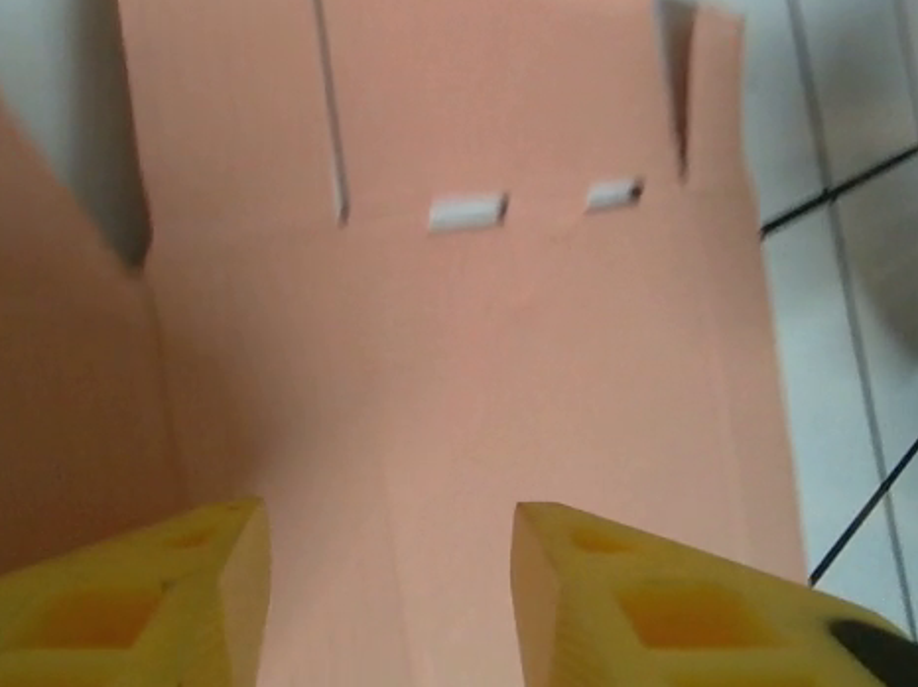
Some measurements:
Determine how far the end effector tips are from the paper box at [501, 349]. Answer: 6.0 cm
